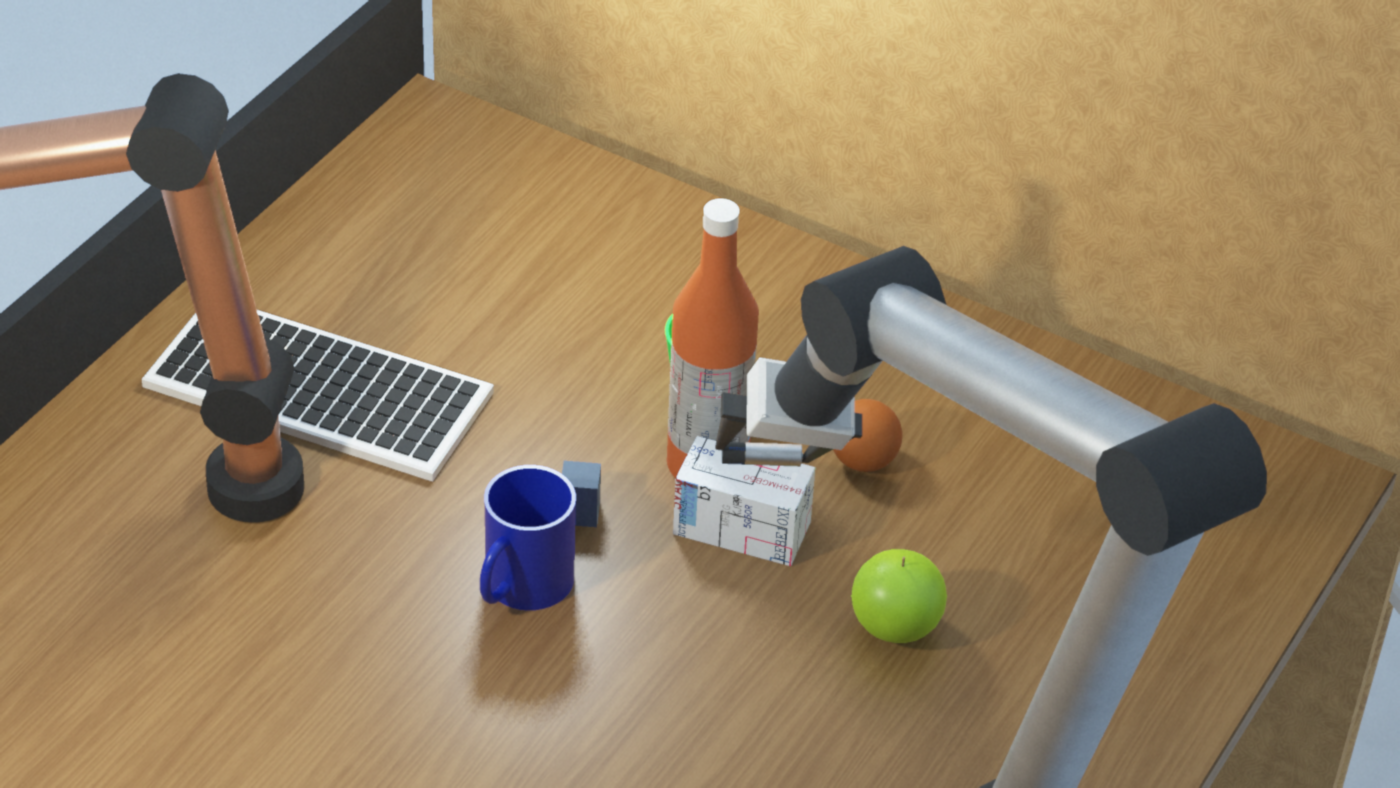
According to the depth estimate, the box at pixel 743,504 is 2.73 metres from the camera.
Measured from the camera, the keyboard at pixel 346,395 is 2.87 metres away.
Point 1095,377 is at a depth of 2.96 metres.
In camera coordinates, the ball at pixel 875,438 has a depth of 2.81 metres.
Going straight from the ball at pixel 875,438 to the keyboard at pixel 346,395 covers 0.49 metres.
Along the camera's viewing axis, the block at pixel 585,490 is 2.75 metres out.
